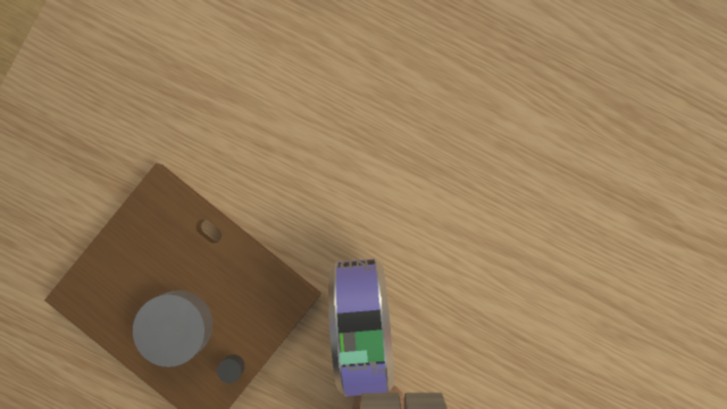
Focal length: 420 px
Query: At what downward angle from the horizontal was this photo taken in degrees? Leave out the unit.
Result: 89
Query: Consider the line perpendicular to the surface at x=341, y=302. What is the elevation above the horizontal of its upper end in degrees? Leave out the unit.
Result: 58
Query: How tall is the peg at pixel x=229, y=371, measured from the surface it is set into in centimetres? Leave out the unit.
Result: 1.0
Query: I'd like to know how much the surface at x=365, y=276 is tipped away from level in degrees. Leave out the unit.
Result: 56
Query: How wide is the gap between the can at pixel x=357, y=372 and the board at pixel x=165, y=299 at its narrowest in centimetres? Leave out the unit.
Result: 1.2
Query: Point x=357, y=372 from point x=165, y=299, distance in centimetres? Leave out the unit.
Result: 14.8
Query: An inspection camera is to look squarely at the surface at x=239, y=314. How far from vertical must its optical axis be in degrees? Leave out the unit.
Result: 0
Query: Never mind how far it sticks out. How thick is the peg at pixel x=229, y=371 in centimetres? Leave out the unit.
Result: 1.7
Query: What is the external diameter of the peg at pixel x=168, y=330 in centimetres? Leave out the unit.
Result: 5.0
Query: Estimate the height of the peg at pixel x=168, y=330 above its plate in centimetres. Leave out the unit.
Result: 1.7
